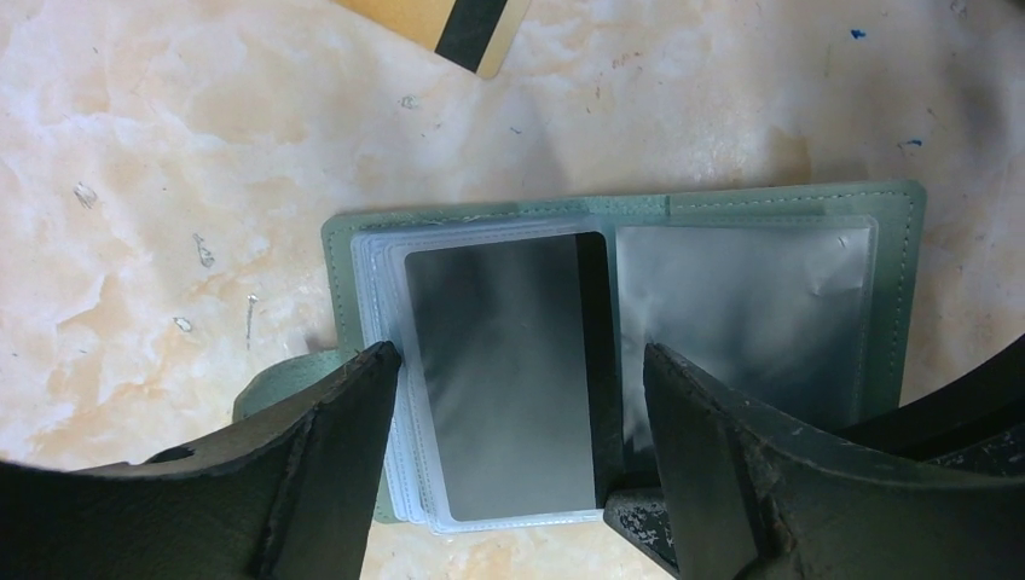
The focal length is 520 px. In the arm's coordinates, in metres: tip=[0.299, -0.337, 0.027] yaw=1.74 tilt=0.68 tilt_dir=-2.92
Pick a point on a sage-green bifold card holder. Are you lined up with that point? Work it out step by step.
Sage-green bifold card holder: at (521, 295)
Spot straight below the gripper: (521, 355)
Error right in the image ≈ 0.000 m
Error up in the image ≈ 0.018 m
Image right, in the arm's axes = (cos(yaw), sin(yaw)) = (cos(1.74), sin(1.74)) = (-0.168, 0.986)
Image up, in the arm's axes = (-sin(yaw), cos(yaw)) = (-0.986, -0.168)
Move = error right × image right + error up × image up = 0.000 × (-0.168, 0.986) + 0.018 × (-0.986, -0.168) = (-0.018, -0.003) m
Goal = tip + move = (0.299, -0.337) + (-0.018, -0.003) = (0.281, -0.340) m
Length of the move = √((-0.018)² + (-0.003)²) = 0.018 m
Lined up (within 0.02 m)? 0.018 < 0.02, so yes
